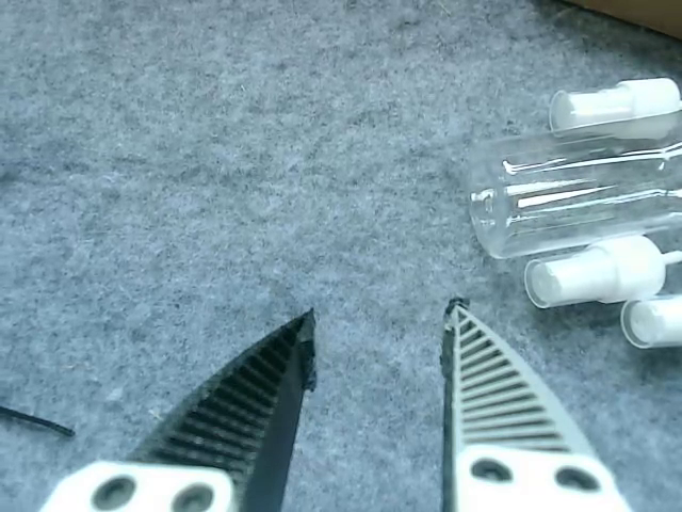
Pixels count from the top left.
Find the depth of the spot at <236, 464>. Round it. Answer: 8 cm.
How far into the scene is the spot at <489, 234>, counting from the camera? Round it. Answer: 19 cm.
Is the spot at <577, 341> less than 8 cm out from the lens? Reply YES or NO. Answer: NO.
